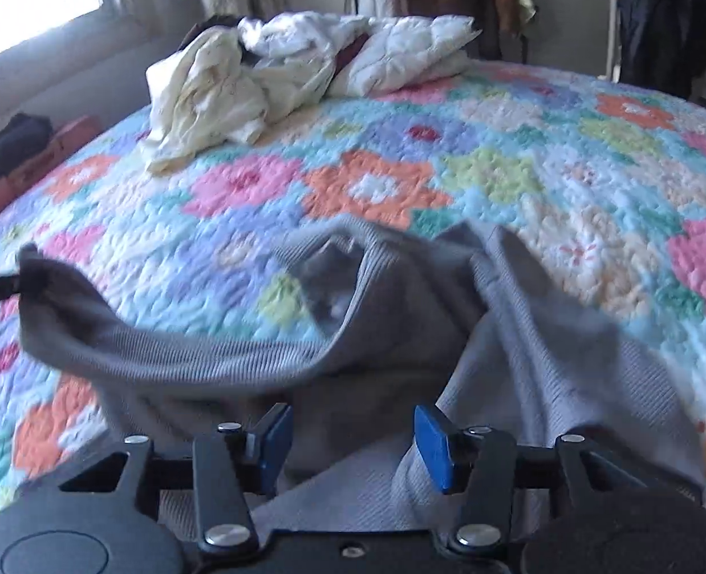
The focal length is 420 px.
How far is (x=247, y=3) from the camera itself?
124.9 centimetres

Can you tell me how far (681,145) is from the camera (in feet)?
1.67

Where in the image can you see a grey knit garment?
[403,315]

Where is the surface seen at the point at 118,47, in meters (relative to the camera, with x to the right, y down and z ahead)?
(-0.799, -0.843, 1.135)

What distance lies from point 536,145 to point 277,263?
0.38m

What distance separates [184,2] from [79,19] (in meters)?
0.43

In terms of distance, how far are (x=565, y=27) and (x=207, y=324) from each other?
4.842 ft

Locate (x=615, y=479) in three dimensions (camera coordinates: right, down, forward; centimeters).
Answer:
(5.6, 4.0, 7.1)

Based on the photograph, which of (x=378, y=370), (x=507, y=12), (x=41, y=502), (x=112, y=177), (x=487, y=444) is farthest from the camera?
(x=507, y=12)

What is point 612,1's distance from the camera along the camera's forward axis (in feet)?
2.83

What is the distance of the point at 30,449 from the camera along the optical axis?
264 millimetres

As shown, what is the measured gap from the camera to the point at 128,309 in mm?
367

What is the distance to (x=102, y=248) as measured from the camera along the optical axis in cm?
45.4

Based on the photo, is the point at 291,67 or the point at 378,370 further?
the point at 291,67

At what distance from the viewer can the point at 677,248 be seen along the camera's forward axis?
34.0 centimetres

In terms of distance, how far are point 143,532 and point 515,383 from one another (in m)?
0.19

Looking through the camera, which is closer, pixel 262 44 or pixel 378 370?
pixel 378 370

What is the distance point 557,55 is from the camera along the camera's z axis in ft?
3.92
